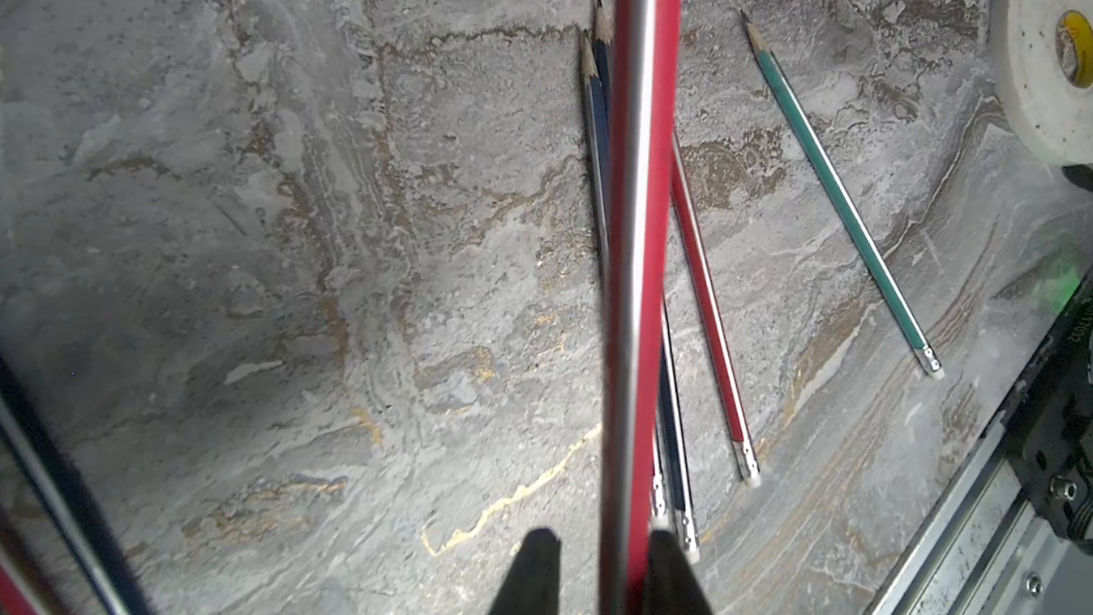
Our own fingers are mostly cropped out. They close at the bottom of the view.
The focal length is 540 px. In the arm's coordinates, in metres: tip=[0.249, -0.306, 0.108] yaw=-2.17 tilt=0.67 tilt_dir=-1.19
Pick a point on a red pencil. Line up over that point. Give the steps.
Red pencil: pixel (639, 220)
Spot straight below the gripper: (605, 567)
Offset right in the image: about -0.009 m, after correcting for the viewing angle (in raw pixels, the point is right of the landing spot)
Offset up in the image: about 0.053 m
Image right, in the arm's axes = (cos(yaw), sin(yaw)) = (cos(-2.17), sin(-2.17)) = (-0.564, -0.826)
Image up, in the arm's axes = (-sin(yaw), cos(yaw)) = (0.826, -0.564)
Move = offset right * image right + offset up * image up = -0.009 * (-0.564, -0.826) + 0.053 * (0.826, -0.564) = (0.049, -0.022) m
Target = tip + move = (0.249, -0.306) + (0.049, -0.022) = (0.298, -0.328) m
Distance to move = sqrt(0.049^2 + (-0.022)^2) = 0.054 m
Lined up to begin with (within 0.02 m)? 0.054 >= 0.02, so no
